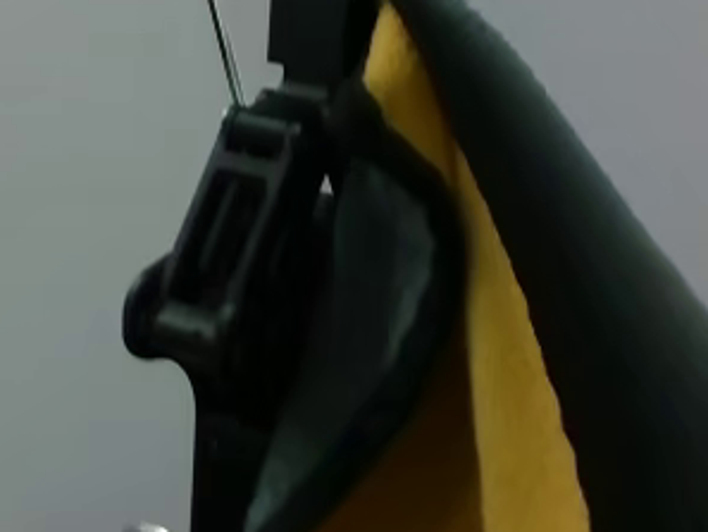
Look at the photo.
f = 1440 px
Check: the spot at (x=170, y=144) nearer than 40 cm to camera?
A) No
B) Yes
A)
